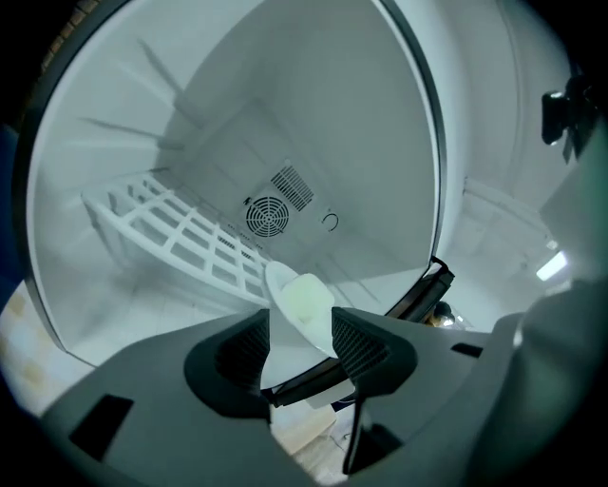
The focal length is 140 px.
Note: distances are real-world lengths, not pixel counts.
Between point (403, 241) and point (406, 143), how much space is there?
17.1 centimetres

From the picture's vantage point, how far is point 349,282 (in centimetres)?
27.6

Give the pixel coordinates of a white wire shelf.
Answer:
(181,233)

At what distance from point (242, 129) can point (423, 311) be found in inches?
16.19

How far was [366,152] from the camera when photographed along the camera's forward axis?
5.46 inches

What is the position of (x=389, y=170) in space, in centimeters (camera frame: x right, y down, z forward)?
(9.3, -7.5, 13.2)

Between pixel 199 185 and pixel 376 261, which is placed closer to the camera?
pixel 199 185

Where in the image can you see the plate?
[280,281]

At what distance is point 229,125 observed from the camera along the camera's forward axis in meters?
0.16

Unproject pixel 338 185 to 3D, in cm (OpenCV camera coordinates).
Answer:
(7.0, -10.8, 26.3)

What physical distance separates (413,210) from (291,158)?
20.1cm

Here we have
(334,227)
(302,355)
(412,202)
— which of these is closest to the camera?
(412,202)

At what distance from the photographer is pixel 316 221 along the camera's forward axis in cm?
31.0

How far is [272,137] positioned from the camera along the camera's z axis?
19.6cm

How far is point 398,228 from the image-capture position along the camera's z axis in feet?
0.66

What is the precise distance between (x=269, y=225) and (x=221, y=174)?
120mm

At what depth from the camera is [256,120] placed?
0.566 ft

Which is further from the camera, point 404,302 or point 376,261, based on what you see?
point 376,261

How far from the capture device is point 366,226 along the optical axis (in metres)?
0.30
